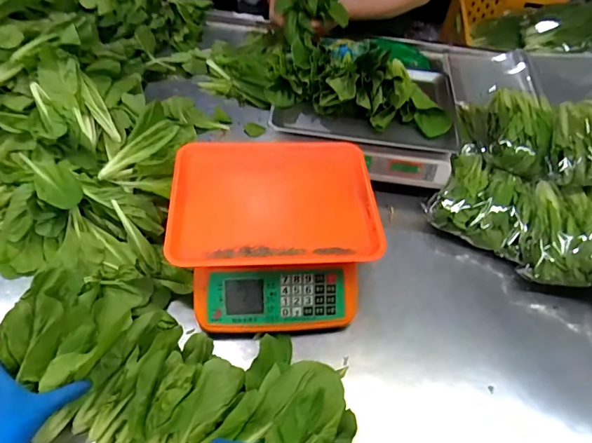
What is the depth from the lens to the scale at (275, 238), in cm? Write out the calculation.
Edges: (163, 243), (387, 243)
True size across the line of sight ≈ 35.2 cm
Apparent size = 387 - 163 = 224 px
Focal length ≈ 410 px
Depth = focal length × true size / apparent size = 410 × 35.2 / 224 = 64.4 cm
